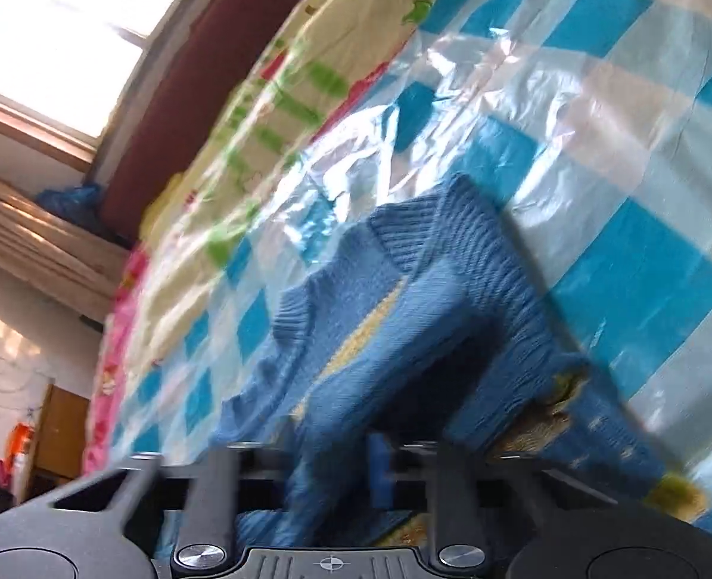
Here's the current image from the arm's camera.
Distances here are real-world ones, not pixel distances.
(1) How far do you reckon the point at (592, 205) is from the point at (612, 349)?
Solution: 6.1cm
(2) Find the depth of the point at (215, 155).
Solution: 94.3cm
(3) Is the point at (379, 172) less than 10cm from the camera?
Solution: no
(4) Is the point at (542, 423) or the point at (597, 133) the nearer one?
Solution: the point at (542, 423)
(5) From this vantage point, how far off is the point at (592, 205)?
Solution: 16.1cm
